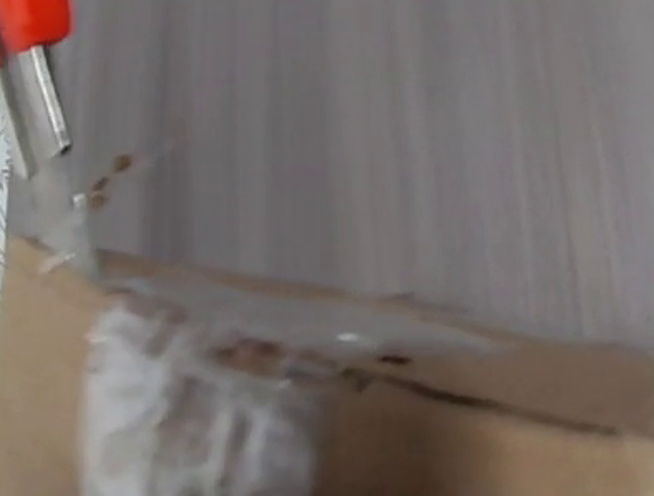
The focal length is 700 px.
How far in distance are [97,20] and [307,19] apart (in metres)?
0.191

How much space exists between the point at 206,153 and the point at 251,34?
6.3 centimetres

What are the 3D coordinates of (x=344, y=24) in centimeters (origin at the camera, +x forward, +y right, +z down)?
(30.1, 0.7, -9.9)

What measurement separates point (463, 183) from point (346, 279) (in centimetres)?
6.3

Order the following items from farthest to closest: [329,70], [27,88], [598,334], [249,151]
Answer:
1. [249,151]
2. [329,70]
3. [598,334]
4. [27,88]

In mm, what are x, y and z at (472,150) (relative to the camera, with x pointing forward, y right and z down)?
(256, 54, -36)

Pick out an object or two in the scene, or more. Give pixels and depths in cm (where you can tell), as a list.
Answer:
- blade (40, 120): 11.0 cm
- tape (188, 452)

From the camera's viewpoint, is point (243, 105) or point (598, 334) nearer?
point (598, 334)

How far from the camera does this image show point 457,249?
25.5 cm

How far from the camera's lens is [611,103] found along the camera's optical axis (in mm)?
225

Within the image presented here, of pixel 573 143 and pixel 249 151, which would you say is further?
pixel 249 151

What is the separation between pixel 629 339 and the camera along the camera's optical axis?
214 millimetres

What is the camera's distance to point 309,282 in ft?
0.966

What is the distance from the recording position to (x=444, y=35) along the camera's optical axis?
10.59 inches

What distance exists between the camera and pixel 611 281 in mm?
220

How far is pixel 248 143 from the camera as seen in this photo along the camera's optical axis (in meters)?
0.326

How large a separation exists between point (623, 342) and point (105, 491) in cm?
17.0

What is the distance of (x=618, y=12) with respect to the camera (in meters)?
0.227
